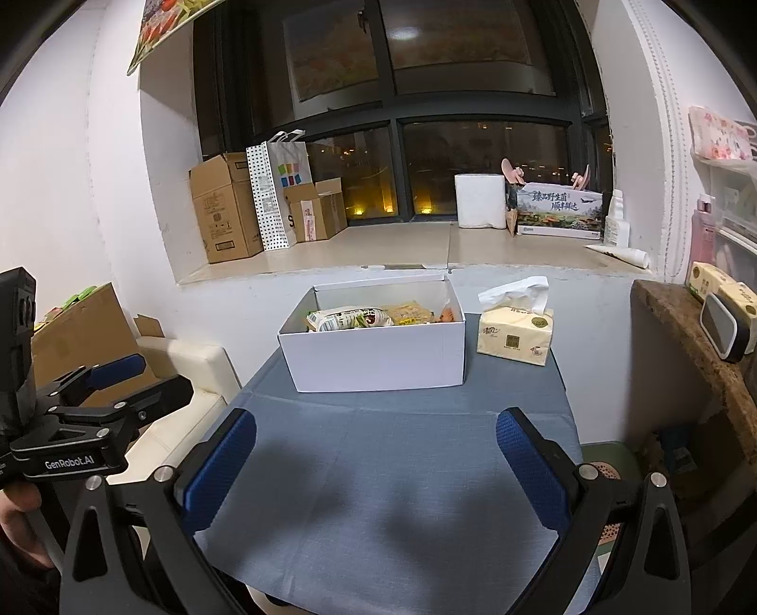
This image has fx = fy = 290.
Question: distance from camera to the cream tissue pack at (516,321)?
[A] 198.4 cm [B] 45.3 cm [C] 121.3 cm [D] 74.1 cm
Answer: [B]

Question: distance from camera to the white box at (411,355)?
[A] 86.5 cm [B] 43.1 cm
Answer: [B]

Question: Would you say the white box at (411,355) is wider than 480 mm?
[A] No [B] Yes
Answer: [A]

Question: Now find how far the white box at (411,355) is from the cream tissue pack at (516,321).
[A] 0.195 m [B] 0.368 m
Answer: [A]

